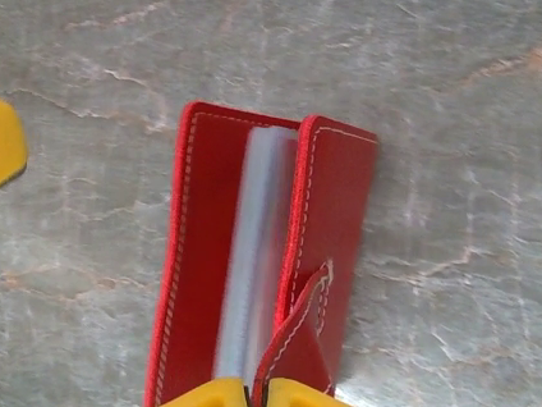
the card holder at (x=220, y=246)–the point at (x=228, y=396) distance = 81 millimetres
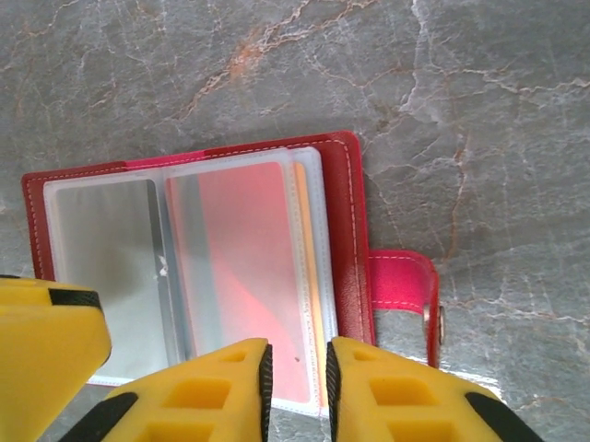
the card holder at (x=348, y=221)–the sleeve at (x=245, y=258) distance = 40 millimetres
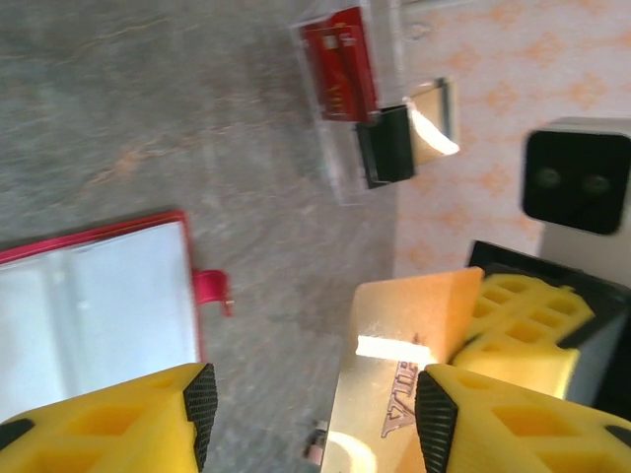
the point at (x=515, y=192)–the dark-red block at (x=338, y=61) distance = 455 millimetres
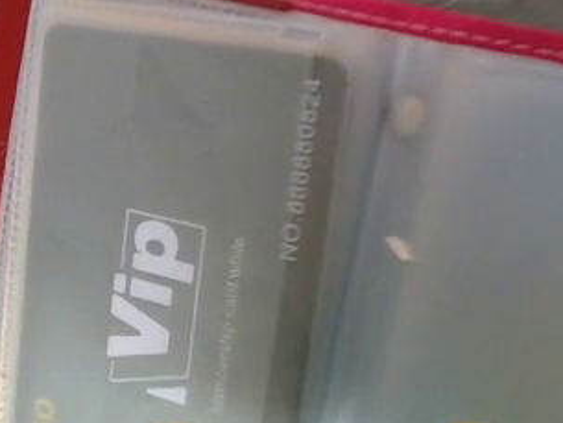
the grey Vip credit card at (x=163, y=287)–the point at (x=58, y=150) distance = 30 millimetres
